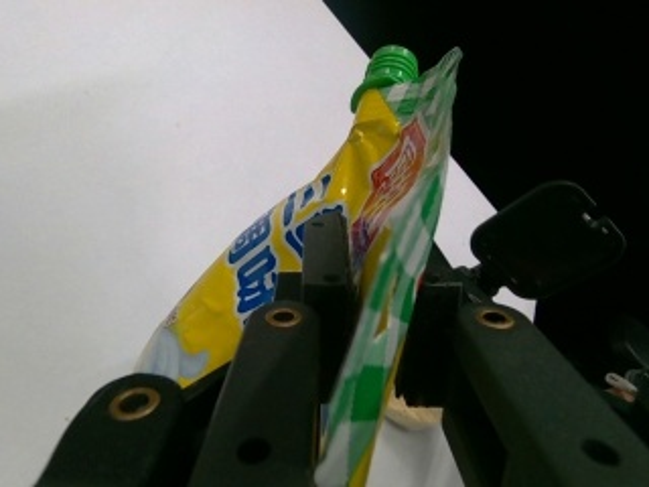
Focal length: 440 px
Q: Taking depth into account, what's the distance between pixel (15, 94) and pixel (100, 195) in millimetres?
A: 71 millimeters
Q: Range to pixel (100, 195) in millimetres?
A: 241 millimeters
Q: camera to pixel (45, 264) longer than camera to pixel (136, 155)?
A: No
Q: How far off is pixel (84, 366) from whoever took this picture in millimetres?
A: 201 millimeters
